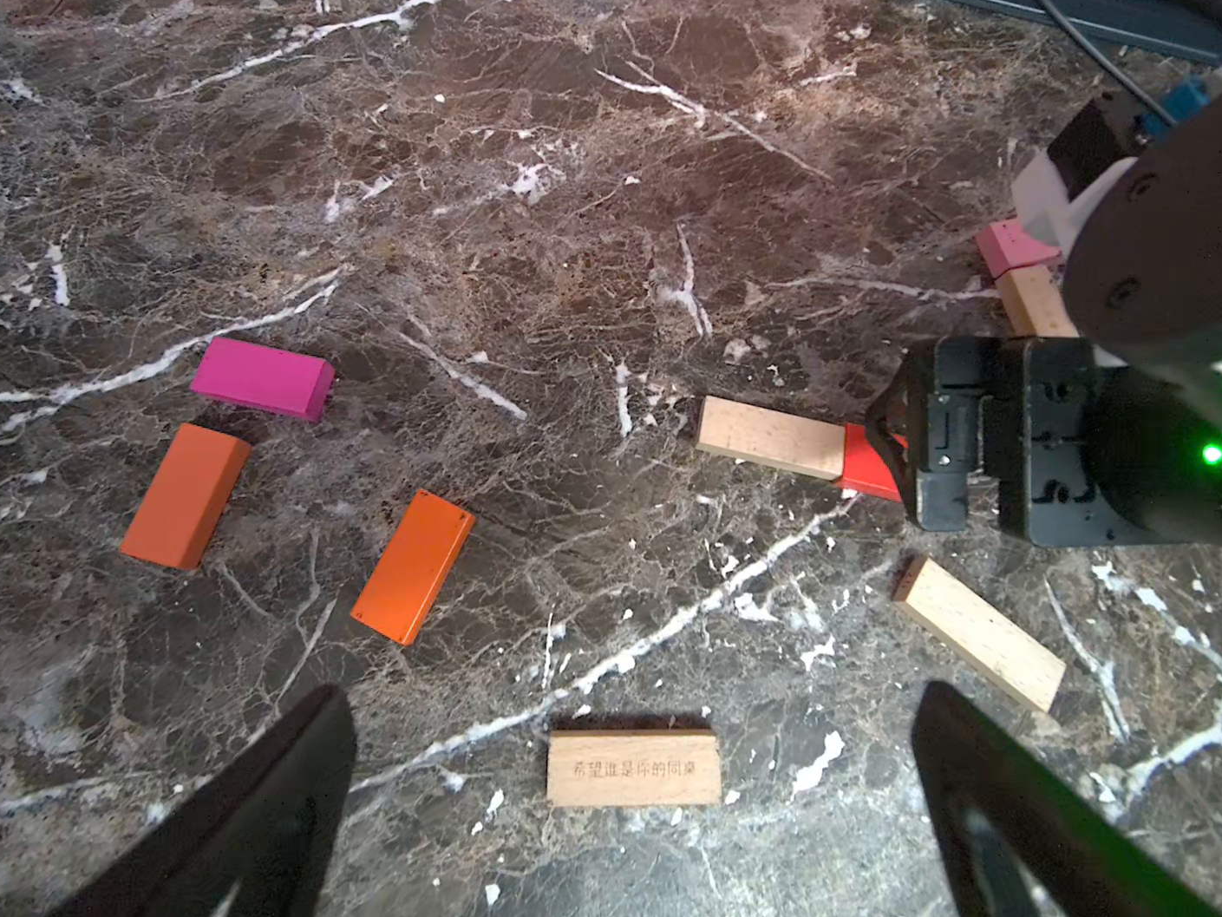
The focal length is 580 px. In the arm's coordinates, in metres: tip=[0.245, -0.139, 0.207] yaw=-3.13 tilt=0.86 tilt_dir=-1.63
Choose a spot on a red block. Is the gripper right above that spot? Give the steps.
Red block: at (864, 469)
Going straight down, the gripper lands at: (595, 663)
Error right in the image ~ 0.135 m
Error up in the image ~ 0.084 m
Image right, in the arm's axes = (cos(yaw), sin(yaw)) = (cos(-3.13), sin(-3.13)) = (-1.000, -0.012)
Image up, in the arm's axes = (-sin(yaw), cos(yaw)) = (0.012, -1.000)
Move = error right * image right + error up * image up = 0.135 * (-1.000, -0.012) + 0.084 * (0.012, -1.000) = (-0.134, -0.086) m
Target = tip + move = (0.245, -0.139) + (-0.134, -0.086) = (0.111, -0.225) m
Distance to move = sqrt((-0.134)**2 + (-0.086)**2) = 0.159 m
Lined up (within 0.02 m)? 0.159 >= 0.02, so no
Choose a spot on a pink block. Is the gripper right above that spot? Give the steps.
Pink block: at (251, 375)
Going straight down, the gripper lands at: (595, 663)
Error right in the image ~ -0.178 m
Error up in the image ~ 0.127 m
Image right, in the arm's axes = (cos(yaw), sin(yaw)) = (cos(-3.13), sin(-3.13)) = (-1.000, -0.012)
Image up, in the arm's axes = (-sin(yaw), cos(yaw)) = (0.012, -1.000)
Move = error right * image right + error up * image up = -0.178 * (-1.000, -0.012) + 0.127 * (0.012, -1.000) = (0.180, -0.125) m
Target = tip + move = (0.245, -0.139) + (0.180, -0.125) = (0.425, -0.264) m
Distance to move = sqrt(0.180**2 + (-0.125)**2) = 0.219 m
Lined up (within 0.02 m)? 0.219 >= 0.02, so no
